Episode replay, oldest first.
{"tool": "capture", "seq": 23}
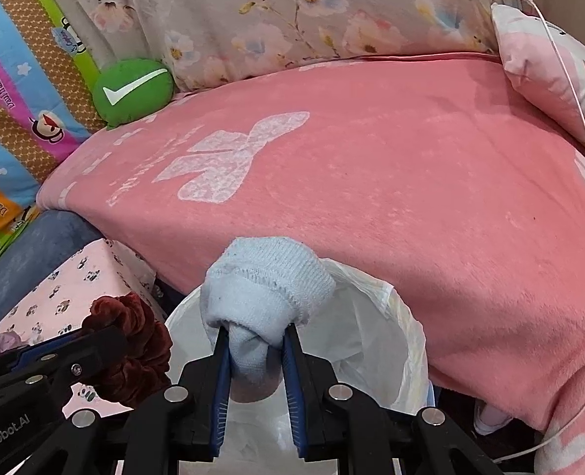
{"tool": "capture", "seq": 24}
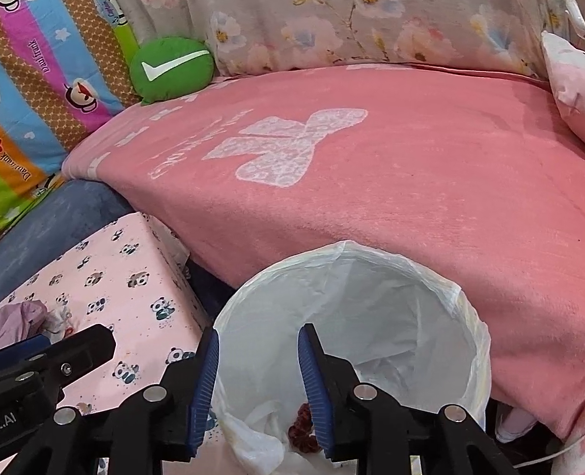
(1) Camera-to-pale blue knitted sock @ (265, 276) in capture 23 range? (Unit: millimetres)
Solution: 106 millimeters
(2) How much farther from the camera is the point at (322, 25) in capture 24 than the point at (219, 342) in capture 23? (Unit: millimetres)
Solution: 660 millimeters
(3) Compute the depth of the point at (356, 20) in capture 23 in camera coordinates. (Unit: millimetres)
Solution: 645 millimeters
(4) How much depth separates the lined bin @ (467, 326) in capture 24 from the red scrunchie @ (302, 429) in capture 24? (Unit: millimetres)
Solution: 113 millimeters
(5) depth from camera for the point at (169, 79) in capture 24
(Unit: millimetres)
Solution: 1023 millimeters
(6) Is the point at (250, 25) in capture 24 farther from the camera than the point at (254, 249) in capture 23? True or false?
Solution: true
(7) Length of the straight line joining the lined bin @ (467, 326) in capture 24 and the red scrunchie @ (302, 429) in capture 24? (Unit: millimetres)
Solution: 248 millimeters
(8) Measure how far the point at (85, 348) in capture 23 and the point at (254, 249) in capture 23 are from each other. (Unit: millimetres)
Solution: 88 millimeters
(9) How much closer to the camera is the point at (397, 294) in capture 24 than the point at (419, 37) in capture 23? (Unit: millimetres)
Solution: 292 millimeters
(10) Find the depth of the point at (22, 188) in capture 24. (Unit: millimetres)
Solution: 741 millimeters
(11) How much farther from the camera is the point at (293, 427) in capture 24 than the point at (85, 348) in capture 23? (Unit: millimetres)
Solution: 239 millimeters
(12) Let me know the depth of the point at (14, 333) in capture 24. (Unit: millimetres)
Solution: 221 millimeters
